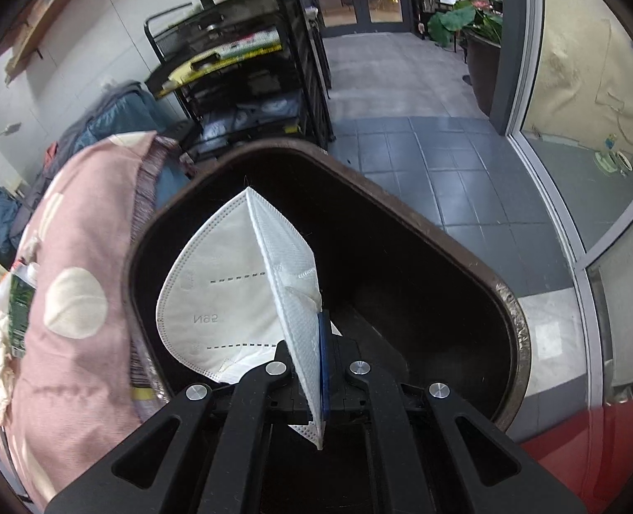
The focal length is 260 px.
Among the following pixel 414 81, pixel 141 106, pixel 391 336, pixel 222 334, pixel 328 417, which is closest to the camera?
pixel 328 417

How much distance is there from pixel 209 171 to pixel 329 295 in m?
0.31

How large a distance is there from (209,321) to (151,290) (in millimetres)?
111

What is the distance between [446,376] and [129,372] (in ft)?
0.93

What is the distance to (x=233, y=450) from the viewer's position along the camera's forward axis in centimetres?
4.4

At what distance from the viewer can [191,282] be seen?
0.403 ft

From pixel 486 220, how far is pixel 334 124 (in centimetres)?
96.5

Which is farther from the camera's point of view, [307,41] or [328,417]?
[307,41]

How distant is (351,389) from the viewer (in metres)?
0.07

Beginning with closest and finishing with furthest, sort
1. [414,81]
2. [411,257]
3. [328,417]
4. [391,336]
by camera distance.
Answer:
[328,417]
[411,257]
[391,336]
[414,81]

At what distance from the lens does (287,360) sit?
8.5 centimetres

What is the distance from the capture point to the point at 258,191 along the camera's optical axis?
0.25 m

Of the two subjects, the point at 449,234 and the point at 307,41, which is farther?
the point at 449,234

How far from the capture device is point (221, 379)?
136mm

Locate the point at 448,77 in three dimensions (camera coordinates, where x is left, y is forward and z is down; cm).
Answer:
(-119.9, 165.2, -162.5)

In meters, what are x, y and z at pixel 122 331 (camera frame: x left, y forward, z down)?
(0.161, 0.159, 0.062)

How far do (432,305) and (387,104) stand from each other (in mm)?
1779

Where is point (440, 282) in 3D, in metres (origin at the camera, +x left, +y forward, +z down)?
(-0.087, 0.164, 0.018)

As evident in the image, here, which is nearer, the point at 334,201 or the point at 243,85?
the point at 334,201

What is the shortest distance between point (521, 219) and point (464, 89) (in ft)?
4.91

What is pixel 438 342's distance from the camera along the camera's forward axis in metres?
0.22

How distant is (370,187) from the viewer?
0.570 ft

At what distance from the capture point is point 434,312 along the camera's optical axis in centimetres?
19.9
